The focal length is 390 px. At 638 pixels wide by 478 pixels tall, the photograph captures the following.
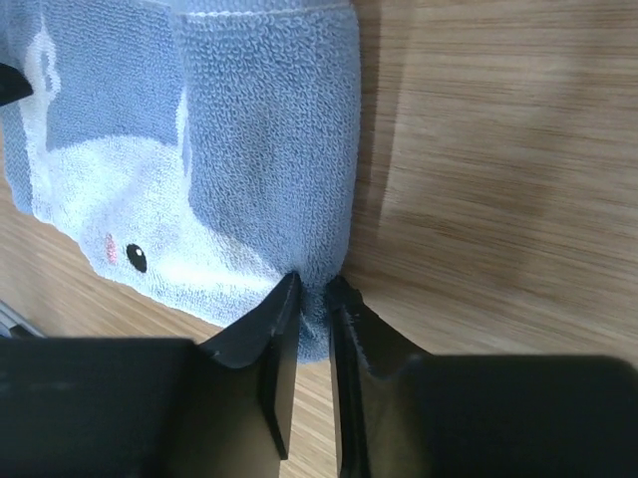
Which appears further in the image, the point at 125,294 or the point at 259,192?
the point at 125,294

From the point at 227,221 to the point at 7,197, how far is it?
0.28 meters

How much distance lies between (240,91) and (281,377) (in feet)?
0.29

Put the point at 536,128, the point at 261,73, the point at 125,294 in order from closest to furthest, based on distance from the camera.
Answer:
the point at 536,128
the point at 261,73
the point at 125,294

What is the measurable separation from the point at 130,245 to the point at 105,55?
0.09 m

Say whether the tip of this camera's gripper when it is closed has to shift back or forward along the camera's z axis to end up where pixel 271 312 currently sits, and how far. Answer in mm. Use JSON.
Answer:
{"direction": "back", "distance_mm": 47}

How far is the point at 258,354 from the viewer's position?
0.07 meters

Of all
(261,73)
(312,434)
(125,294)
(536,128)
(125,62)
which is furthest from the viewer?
(125,294)

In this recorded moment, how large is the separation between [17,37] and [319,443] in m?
0.25

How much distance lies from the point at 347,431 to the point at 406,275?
7.7cm

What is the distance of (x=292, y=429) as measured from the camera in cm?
21.2

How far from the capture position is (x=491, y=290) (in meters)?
0.12

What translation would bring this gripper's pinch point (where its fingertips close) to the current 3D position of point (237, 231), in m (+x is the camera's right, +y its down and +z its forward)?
(-0.029, -0.021, 0.000)

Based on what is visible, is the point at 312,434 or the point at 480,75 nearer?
the point at 480,75

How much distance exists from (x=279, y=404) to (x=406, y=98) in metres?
0.09

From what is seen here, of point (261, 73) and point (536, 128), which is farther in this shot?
point (261, 73)

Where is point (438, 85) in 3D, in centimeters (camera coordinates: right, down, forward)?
(3.2, -4.1, 10.5)

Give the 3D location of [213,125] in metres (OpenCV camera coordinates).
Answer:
(-0.036, -0.039, 0.133)

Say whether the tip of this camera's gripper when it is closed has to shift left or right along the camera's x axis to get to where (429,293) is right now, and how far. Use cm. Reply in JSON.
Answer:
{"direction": "right", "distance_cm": 3.9}

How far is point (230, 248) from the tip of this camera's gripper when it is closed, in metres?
0.04

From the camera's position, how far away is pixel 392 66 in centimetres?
10.9

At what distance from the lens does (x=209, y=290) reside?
0.563 ft

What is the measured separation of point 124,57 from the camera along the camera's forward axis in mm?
158

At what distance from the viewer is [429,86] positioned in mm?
106

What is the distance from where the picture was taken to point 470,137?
10.5cm

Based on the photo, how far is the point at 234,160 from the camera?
0.14 meters

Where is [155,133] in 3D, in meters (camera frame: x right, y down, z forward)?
(-0.070, -0.044, 0.165)
